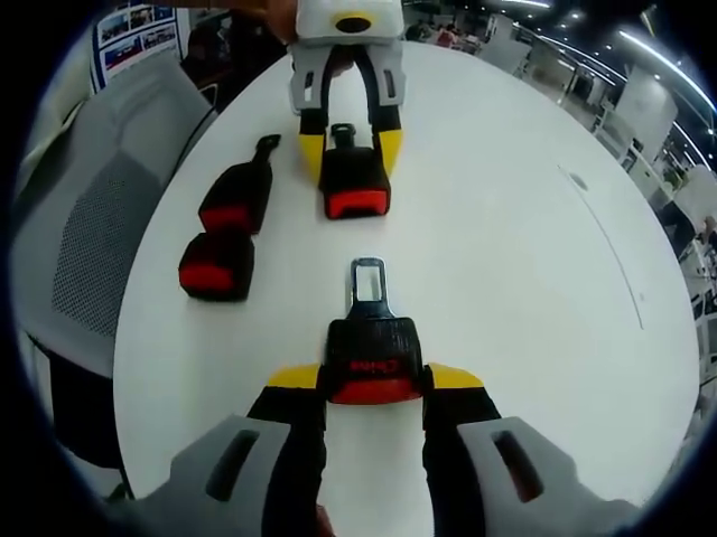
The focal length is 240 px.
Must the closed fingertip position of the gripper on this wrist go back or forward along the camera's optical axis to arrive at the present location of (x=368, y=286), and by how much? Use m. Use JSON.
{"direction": "forward", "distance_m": 0.029}

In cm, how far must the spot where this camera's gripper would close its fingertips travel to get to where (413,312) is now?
5.3

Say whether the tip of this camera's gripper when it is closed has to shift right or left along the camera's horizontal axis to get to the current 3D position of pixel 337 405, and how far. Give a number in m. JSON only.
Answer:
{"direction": "left", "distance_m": 0.020}

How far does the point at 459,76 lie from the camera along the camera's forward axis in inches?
17.59

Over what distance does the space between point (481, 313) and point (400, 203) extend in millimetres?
119

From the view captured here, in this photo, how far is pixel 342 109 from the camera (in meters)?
0.31

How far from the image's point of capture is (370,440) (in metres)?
0.11

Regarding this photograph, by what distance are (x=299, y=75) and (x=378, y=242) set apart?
158mm

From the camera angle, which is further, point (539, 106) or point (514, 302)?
point (539, 106)

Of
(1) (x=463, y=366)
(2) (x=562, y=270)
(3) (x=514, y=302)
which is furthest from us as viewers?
(2) (x=562, y=270)

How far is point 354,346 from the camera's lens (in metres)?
0.12

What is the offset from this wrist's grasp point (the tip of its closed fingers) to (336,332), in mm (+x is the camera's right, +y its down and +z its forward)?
(-20, -25, 2)

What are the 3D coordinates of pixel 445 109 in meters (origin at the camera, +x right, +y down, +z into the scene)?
(0.138, -0.274, 0.329)

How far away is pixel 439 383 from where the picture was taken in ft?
0.30

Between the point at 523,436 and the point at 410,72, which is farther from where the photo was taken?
the point at 410,72

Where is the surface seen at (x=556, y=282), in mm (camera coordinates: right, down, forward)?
(188, 15, 179)

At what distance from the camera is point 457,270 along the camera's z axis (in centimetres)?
17.7

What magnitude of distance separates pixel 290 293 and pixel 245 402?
81 millimetres

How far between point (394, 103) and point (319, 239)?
13.3 cm

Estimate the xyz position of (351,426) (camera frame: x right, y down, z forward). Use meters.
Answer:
(-0.008, 0.094, 0.116)

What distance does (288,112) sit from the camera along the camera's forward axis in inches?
12.07

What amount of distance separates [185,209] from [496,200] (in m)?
0.34

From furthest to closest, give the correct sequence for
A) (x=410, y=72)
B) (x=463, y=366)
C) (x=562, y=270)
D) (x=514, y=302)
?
1. (x=410, y=72)
2. (x=562, y=270)
3. (x=514, y=302)
4. (x=463, y=366)

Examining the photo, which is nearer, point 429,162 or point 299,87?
point 299,87

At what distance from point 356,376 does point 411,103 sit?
401 millimetres

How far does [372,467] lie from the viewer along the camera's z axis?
0.10 metres

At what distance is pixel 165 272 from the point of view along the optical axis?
157mm
